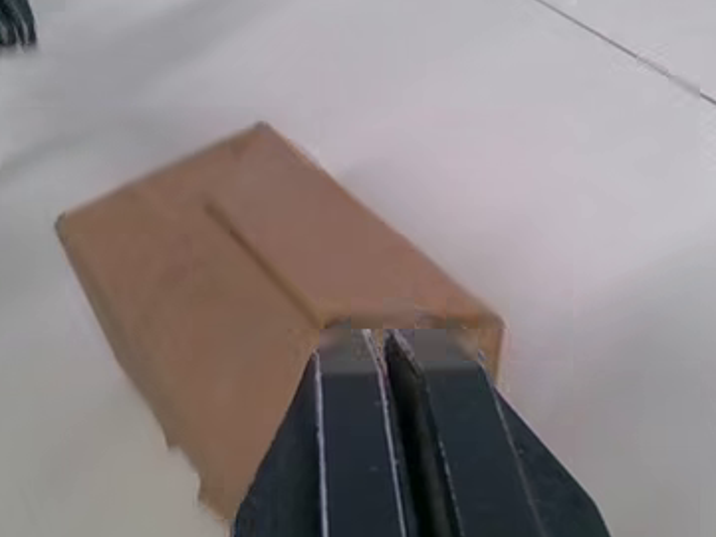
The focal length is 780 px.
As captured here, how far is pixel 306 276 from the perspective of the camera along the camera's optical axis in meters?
0.184

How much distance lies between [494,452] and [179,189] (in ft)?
0.531

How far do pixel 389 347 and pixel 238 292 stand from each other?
0.108 m

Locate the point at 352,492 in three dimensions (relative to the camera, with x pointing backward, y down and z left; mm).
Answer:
(-62, 18, 1)

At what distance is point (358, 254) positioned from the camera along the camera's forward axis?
0.621ft

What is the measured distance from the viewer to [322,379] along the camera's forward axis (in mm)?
73

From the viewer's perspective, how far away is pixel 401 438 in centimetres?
7.1

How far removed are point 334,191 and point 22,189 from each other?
0.562 feet

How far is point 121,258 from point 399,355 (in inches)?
5.29

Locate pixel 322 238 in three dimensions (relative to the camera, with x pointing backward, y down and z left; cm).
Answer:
(-19.5, -0.7, 0.9)

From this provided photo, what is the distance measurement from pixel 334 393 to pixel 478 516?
0.058 ft

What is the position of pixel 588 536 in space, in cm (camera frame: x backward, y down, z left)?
(-6.3, 2.2, -1.9)

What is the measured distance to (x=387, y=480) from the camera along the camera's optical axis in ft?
0.208

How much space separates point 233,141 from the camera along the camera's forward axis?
0.740ft

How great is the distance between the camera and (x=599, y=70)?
329 mm

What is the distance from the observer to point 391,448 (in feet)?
0.219

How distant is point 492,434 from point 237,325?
118mm

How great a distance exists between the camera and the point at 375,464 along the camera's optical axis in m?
0.065
